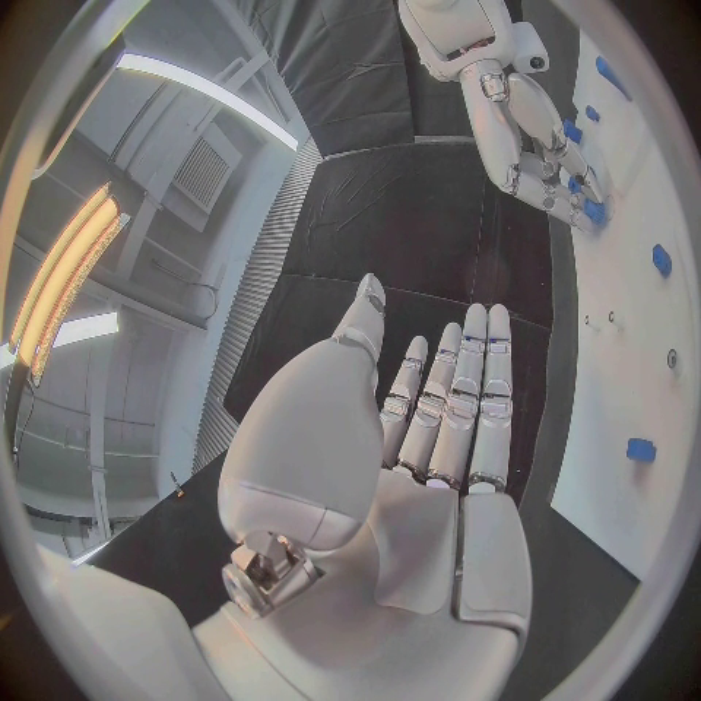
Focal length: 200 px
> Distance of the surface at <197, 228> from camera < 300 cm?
Yes.
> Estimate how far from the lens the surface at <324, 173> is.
112.0 cm.
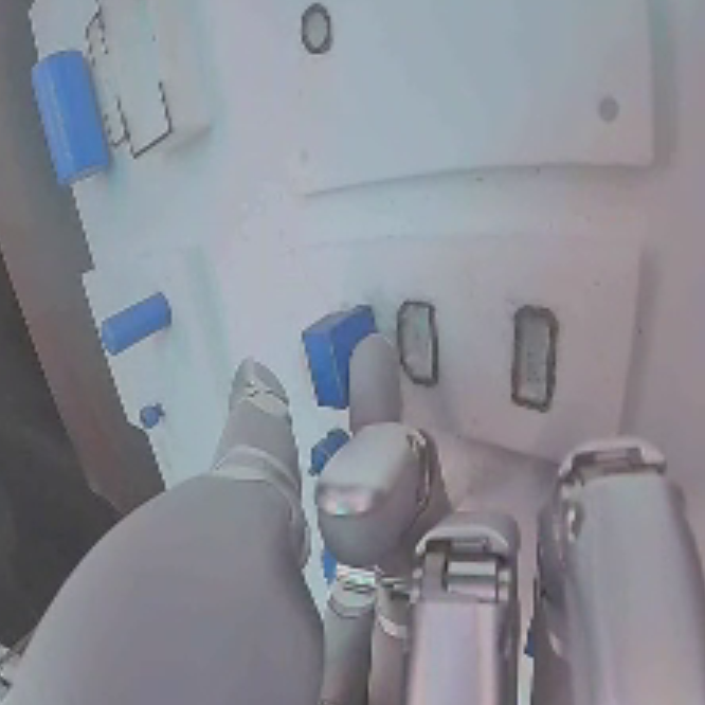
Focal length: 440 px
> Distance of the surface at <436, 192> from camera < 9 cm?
No.
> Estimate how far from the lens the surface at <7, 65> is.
29.2 cm.
